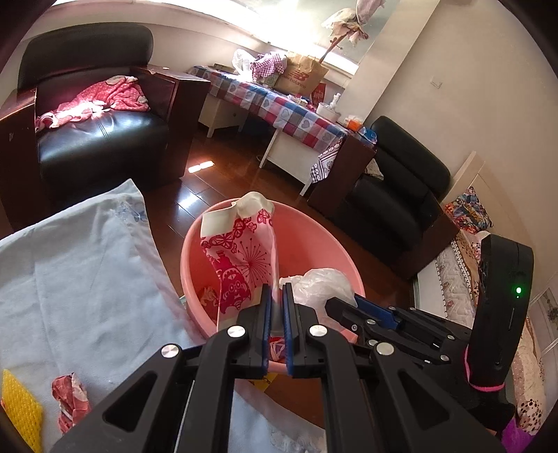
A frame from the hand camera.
- estimated 3D distance, pixel [416, 311] to pixel [250, 174]: 133 cm.
- estimated 3D distance, pixel [141, 141] to pixel [114, 106]: 29 cm.
- estimated 3D distance, pixel [283, 124] to pixel [122, 376]: 137 cm.
